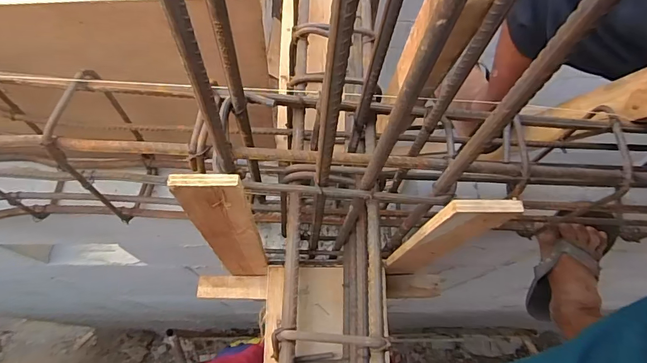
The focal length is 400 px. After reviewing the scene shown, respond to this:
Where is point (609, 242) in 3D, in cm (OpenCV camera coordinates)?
(43.3, 9.3, 61.4)

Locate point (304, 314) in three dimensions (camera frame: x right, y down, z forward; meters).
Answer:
(-0.029, 0.200, 0.607)

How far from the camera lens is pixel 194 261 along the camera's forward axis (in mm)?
1020

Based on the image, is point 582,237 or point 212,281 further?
point 212,281

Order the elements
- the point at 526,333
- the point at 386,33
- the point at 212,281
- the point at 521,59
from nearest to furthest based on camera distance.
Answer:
the point at 386,33
the point at 521,59
the point at 212,281
the point at 526,333

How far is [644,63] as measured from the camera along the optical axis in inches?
17.43

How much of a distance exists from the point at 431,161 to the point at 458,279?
98.1 centimetres

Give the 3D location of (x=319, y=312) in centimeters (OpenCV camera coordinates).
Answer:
(-0.5, 19.8, 61.1)

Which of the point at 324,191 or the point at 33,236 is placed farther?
the point at 33,236

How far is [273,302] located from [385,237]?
0.807 ft

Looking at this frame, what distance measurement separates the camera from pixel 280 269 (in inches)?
24.88

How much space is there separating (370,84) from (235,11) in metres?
0.201

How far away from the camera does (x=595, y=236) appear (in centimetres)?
60.5

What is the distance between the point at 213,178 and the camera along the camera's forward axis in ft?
1.178

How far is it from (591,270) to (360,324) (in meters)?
0.390

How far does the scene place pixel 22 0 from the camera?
1.436 feet

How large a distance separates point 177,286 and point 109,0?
1.173 m

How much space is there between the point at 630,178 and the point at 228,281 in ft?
1.893

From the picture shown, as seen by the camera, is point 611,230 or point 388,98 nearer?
point 388,98

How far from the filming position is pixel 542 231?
1.995 ft

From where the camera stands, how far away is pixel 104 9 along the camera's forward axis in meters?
0.450

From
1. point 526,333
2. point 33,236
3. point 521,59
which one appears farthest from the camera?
point 526,333

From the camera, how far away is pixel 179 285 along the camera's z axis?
1421 mm
